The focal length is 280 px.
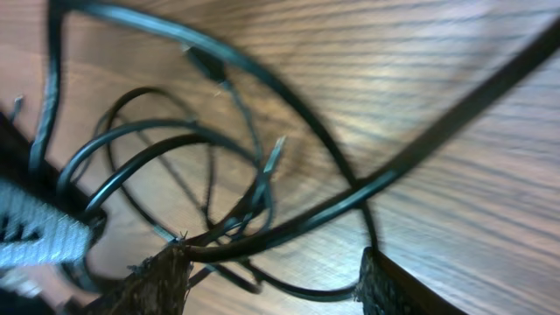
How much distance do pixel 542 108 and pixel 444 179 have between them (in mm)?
55

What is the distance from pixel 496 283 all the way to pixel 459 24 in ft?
0.464

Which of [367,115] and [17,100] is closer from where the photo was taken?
[367,115]

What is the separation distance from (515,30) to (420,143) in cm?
6.8

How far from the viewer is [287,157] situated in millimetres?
209

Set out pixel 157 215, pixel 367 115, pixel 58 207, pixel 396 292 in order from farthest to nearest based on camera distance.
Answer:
pixel 157 215 → pixel 367 115 → pixel 58 207 → pixel 396 292

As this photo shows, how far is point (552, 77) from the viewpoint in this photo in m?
0.131

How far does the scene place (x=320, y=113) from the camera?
0.191m

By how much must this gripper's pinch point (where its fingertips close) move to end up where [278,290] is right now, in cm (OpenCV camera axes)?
(0.1, 7.6, 13.9)

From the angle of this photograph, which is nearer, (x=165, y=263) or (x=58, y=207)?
(x=165, y=263)

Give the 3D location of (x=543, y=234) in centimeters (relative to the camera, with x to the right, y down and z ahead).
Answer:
(13.4, 4.0, 14.2)

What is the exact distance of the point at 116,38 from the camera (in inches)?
11.36

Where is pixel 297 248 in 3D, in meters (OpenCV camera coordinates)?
(0.015, 0.070, 0.218)

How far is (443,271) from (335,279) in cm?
7.1

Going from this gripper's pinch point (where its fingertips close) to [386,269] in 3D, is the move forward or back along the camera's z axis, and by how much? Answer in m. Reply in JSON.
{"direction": "back", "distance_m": 0.019}

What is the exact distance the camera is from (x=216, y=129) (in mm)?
240

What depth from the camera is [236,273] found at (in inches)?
10.04

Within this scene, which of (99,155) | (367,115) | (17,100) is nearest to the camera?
(367,115)

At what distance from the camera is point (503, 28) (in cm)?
13.7

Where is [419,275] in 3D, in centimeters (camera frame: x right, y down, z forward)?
(8.8, 7.4, 17.5)

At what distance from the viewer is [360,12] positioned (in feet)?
0.553

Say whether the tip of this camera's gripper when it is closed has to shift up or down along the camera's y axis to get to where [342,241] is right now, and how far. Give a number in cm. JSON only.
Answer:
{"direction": "down", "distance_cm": 2.4}

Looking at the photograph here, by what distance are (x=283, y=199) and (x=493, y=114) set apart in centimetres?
14.0

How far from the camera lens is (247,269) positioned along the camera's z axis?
24.7cm

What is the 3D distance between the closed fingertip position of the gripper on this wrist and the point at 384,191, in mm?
108

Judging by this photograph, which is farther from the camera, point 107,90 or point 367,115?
point 107,90

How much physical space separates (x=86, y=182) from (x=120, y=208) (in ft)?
0.252
